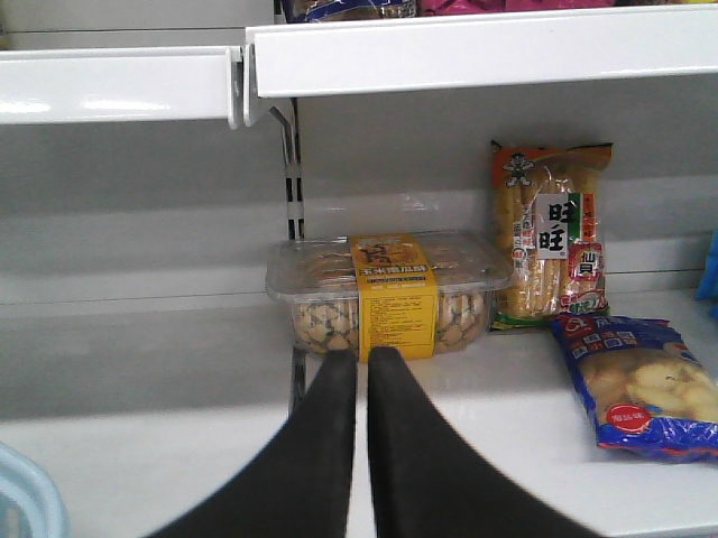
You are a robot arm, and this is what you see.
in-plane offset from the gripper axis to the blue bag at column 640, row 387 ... Right 0.222 metres; down 0.187 metres.
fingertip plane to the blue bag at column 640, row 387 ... 0.267 metres.
